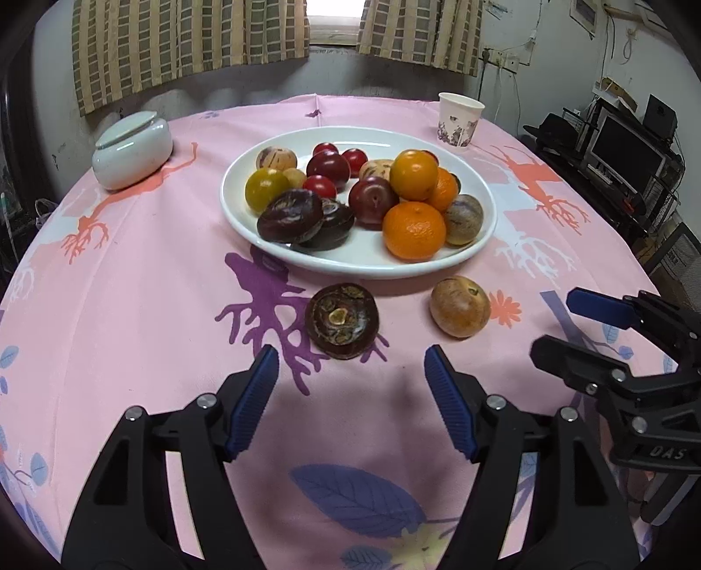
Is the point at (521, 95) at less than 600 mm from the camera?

Nope

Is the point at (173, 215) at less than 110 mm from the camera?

Nope

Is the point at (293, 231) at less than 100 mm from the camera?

Nope

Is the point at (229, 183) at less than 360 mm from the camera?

Yep

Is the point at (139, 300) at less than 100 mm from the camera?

Nope

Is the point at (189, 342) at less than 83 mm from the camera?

Nope

